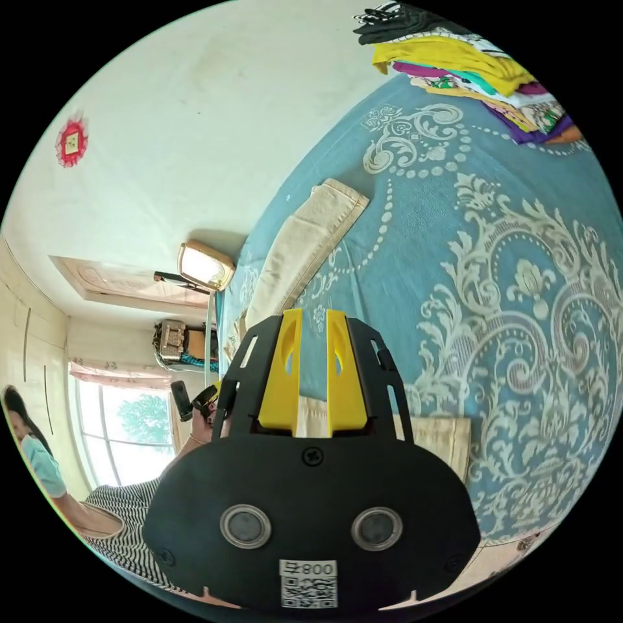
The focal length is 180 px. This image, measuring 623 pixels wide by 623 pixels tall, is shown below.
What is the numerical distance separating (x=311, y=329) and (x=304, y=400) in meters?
0.142

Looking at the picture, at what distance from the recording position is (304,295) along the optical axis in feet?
1.326

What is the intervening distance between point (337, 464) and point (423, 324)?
195 millimetres

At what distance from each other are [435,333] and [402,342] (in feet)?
0.148

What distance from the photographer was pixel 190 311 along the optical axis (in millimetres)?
1986

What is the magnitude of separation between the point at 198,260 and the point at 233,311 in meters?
0.386

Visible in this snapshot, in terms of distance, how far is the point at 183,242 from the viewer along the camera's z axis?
0.844 metres

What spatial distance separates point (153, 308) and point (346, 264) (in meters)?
2.349

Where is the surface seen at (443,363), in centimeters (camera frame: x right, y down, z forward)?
(14.4, 4.9, 16.4)

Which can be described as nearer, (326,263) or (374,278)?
(374,278)

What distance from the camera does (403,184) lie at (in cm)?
21.9

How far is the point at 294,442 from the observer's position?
48 mm

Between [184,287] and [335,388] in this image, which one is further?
[184,287]

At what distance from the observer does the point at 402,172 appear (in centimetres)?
21.9

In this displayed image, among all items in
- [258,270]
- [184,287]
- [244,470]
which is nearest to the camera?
[244,470]

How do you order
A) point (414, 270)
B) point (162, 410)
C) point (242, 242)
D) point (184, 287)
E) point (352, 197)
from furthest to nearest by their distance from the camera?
point (162, 410) → point (184, 287) → point (242, 242) → point (352, 197) → point (414, 270)

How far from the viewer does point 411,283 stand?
8.17 inches

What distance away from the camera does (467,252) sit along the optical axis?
149 millimetres

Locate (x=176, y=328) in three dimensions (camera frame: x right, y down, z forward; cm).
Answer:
(-175.6, 13.7, 201.3)

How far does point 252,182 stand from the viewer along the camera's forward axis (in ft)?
1.915

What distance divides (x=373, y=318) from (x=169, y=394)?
11.165 feet

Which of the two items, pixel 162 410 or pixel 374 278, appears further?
pixel 162 410

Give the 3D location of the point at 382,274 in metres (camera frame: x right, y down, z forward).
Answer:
(0.103, -0.061, 0.247)
